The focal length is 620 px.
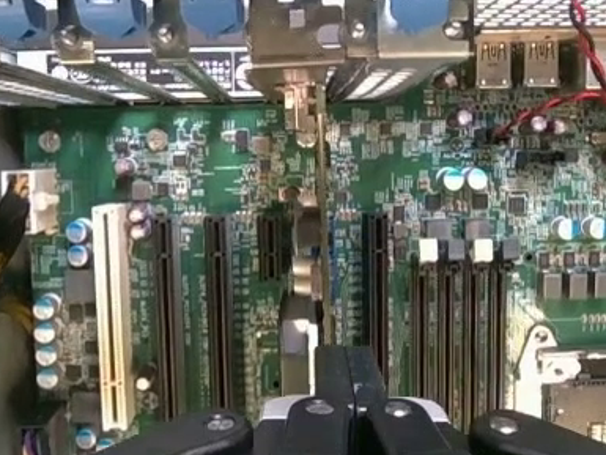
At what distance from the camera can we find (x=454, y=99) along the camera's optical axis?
240mm

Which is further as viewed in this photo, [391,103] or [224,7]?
[391,103]

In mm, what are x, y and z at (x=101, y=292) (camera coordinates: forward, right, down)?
(236, -77, 25)

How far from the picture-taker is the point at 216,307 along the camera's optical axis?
245 mm

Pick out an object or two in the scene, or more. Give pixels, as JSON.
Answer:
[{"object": "gpu", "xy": [303, 290]}]

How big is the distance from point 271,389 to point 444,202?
0.102 metres

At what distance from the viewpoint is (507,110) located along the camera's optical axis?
0.789 ft

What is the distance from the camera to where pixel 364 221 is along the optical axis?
24.1cm

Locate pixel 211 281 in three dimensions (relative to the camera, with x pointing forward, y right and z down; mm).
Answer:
(244, -36, 21)

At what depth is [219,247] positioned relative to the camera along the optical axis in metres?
0.240

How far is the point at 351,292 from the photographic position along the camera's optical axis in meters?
0.248

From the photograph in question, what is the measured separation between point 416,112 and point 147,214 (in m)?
0.112

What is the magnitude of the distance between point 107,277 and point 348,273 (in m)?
0.093

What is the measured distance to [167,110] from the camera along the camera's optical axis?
23.9 cm

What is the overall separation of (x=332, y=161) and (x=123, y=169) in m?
0.080

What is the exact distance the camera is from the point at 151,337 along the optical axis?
24.7 cm

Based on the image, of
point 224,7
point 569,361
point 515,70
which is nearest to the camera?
point 224,7

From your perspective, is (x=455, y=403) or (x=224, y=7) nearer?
(x=224, y=7)
